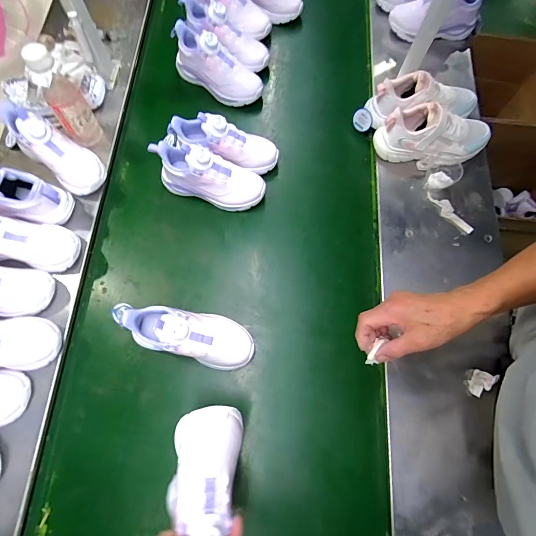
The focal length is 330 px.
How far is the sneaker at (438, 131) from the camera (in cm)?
67.5
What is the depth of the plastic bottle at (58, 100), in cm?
62.5
